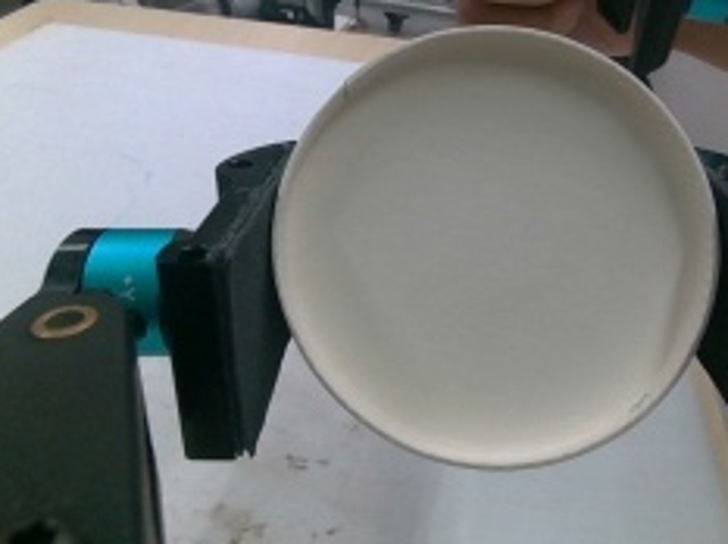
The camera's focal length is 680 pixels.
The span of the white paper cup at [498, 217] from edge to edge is 5.3 cm.
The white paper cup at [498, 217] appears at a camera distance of 8.4 cm.
